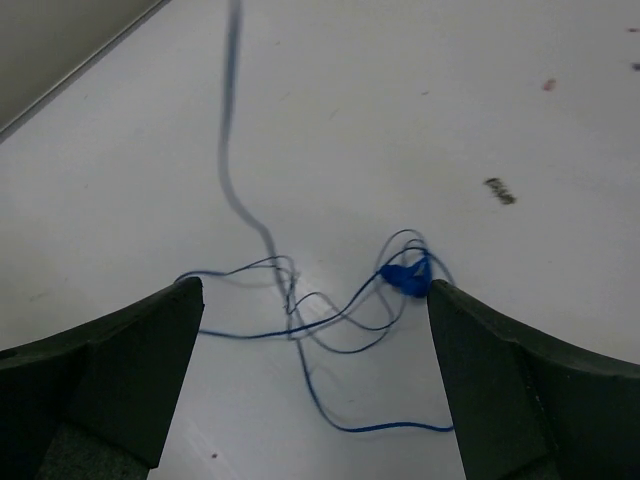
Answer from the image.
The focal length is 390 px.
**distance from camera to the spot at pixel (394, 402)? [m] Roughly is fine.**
0.26 metres.

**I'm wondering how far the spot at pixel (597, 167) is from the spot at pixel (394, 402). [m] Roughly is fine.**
0.23 metres.

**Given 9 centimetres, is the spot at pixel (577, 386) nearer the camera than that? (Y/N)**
Y.

